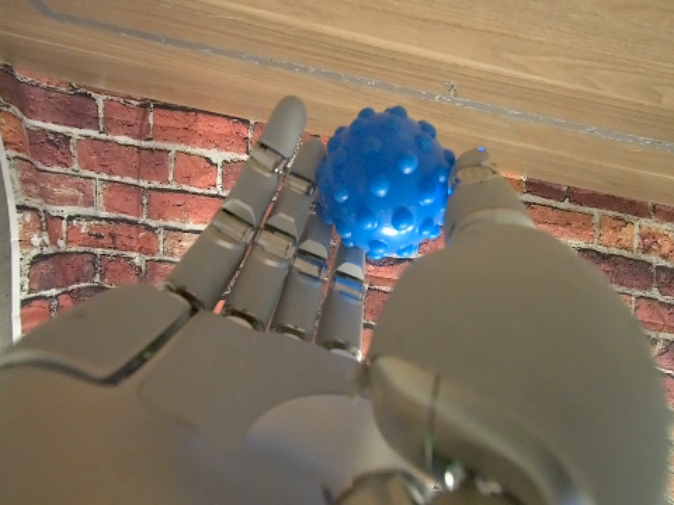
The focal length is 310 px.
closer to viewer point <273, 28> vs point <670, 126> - point <273, 28>
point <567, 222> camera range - 647 millimetres
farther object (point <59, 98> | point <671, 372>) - point <671, 372>
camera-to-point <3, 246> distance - 480 millimetres
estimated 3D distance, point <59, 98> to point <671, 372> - 1270 millimetres
